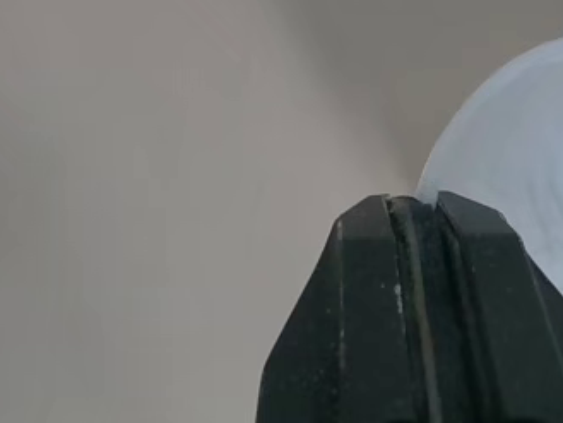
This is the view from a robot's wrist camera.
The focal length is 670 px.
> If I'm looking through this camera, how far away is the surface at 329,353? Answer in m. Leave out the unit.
0.065
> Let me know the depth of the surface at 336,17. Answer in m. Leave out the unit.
0.117
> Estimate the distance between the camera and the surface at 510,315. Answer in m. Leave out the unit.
0.064
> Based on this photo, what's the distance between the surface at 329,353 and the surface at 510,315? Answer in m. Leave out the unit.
0.018
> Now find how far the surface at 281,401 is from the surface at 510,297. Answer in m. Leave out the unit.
0.024
